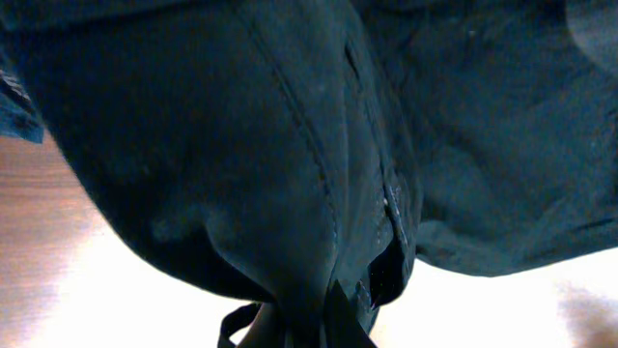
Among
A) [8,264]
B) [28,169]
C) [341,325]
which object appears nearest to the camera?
[341,325]

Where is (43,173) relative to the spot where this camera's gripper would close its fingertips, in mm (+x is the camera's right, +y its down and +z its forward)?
(-254, -35, 201)

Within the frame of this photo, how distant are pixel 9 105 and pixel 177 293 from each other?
0.226 meters

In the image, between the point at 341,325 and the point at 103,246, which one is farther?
the point at 103,246

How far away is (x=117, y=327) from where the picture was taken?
1.161ft

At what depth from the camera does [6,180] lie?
0.298 metres

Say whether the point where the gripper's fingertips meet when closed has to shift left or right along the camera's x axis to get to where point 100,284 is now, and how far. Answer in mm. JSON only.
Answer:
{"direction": "left", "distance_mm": 226}

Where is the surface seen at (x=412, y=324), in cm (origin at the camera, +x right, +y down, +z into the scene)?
(11.6, 17.1, 35.6)

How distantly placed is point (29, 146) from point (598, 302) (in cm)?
61.0

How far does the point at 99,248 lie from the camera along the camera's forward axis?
12.69 inches

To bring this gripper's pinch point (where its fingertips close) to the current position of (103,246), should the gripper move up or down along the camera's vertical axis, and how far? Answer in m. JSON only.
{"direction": "down", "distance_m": 0.041}

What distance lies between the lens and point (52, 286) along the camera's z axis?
1.102 ft

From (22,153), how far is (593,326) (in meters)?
0.631

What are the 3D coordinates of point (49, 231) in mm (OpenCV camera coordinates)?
(-266, 58, 315)

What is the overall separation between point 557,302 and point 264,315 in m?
0.417

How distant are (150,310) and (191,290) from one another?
2.23 inches

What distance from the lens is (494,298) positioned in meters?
0.346

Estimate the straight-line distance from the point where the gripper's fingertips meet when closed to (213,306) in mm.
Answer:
295

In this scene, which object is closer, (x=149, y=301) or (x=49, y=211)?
(x=49, y=211)

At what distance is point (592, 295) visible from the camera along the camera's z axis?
0.345 metres

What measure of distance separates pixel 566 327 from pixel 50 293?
1.910 feet

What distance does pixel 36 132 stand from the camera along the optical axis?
0.257 m

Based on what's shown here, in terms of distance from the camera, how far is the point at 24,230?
315 mm

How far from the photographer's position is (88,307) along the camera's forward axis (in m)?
0.345

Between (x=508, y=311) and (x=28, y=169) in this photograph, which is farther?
(x=508, y=311)

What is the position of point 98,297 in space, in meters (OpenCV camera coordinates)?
(-0.234, 0.135, 0.341)

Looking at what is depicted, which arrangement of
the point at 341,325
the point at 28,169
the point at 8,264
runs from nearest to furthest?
the point at 341,325, the point at 28,169, the point at 8,264
